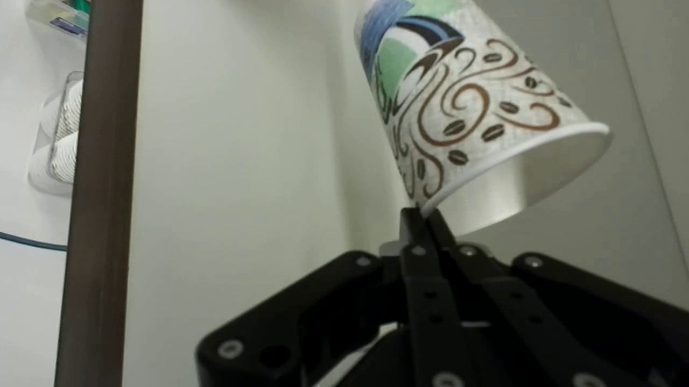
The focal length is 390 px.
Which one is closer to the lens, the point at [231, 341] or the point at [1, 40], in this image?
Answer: The point at [231, 341]
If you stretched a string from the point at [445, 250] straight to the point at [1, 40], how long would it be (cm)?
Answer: 95.9 centimetres
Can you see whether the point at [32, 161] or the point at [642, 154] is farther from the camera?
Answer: The point at [32, 161]
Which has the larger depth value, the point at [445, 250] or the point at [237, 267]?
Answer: The point at [237, 267]
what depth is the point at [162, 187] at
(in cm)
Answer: 19.2 centimetres
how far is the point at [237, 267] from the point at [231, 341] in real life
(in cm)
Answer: 14.0 centimetres
